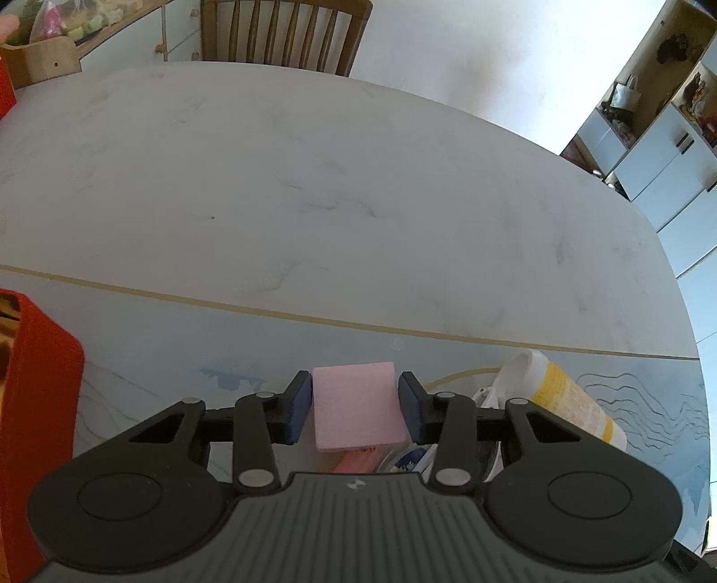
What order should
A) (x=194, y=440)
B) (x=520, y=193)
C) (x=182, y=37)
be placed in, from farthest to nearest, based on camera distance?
(x=182, y=37) → (x=520, y=193) → (x=194, y=440)

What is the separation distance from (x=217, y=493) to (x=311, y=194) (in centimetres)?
21.8

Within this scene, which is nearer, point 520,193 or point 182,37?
point 520,193

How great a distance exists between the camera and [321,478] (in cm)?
5.9

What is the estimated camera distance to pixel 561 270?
27.1 cm

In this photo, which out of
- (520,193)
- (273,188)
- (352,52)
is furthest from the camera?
(352,52)

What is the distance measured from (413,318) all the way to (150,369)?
0.534ft

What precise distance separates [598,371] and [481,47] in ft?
3.20

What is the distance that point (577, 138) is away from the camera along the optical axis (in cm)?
216.0

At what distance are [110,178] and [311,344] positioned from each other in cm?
21.5

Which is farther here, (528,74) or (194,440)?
(528,74)

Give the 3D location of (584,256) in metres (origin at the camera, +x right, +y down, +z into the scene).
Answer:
(0.242, -0.045, 0.292)

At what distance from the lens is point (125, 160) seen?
21.7cm

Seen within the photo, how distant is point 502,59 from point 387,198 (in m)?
0.94

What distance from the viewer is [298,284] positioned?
0.20 meters

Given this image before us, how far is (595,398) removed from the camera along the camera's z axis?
8.53 inches

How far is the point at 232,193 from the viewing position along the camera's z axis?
0.22 metres

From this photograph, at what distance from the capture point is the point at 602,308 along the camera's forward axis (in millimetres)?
265

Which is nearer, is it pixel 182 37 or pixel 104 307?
pixel 104 307

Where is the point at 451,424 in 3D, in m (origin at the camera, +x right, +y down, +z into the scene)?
(0.026, 0.034, 0.083)

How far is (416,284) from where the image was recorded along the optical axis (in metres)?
0.22

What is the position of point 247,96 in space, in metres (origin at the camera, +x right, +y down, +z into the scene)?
(-0.109, -0.204, 0.281)

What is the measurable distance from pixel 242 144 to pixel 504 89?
1.01 meters
